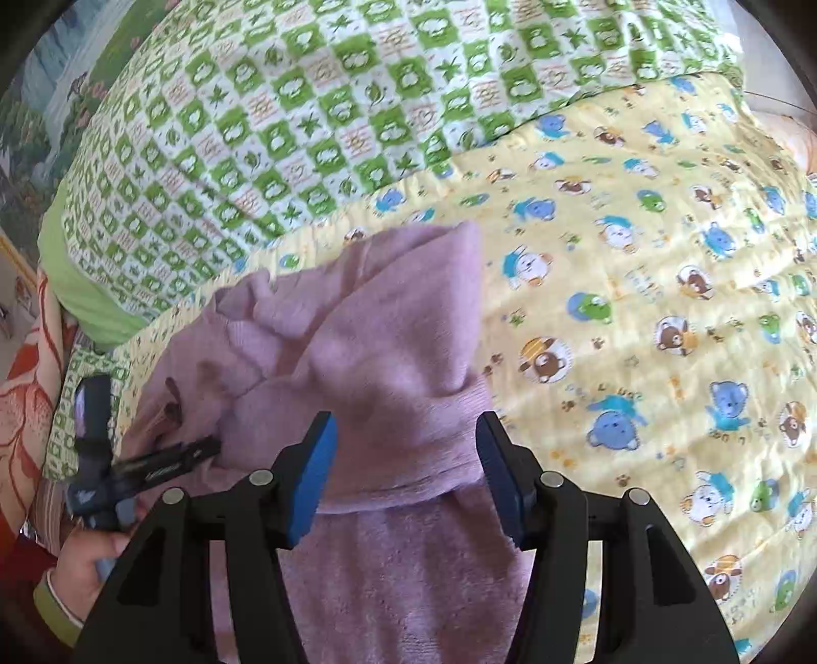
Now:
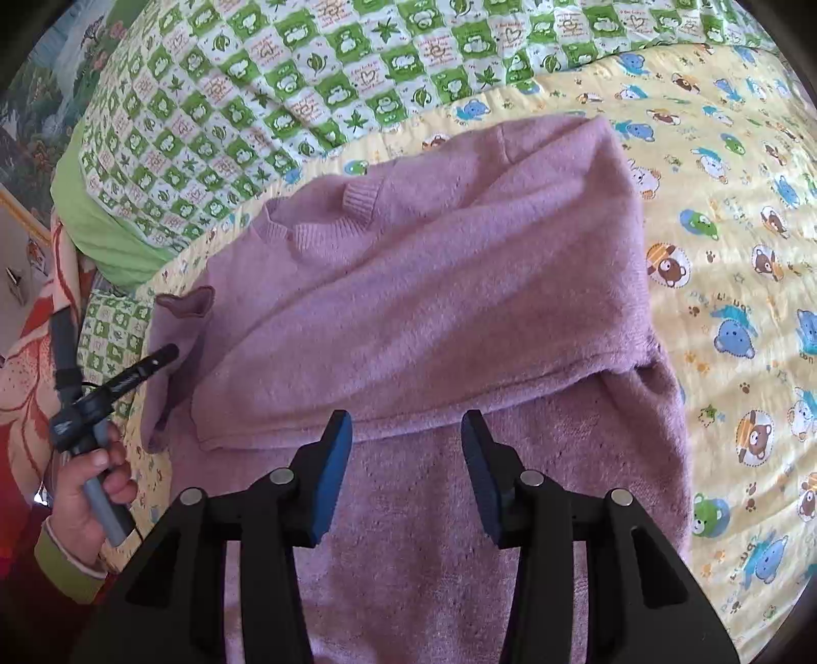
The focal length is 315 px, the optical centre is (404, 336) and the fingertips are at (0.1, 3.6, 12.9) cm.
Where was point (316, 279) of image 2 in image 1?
[249, 370]
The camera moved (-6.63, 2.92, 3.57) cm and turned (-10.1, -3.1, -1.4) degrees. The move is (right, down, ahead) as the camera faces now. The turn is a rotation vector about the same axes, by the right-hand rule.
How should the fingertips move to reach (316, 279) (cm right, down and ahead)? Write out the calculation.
Same point in image 1: (249, 370)
Lens distortion: too large to triangulate
Depth ~ 27.2 cm
Right of the camera ~ -8.0 cm
Down from the camera ~ -5.1 cm
From the fingertips = (right, down, depth) - fingertips = (-8.0, -5.1, 27.2) - (0.1, 3.6, 12.9) = (-8.1, -8.7, 14.3) cm
Between the fingers? no
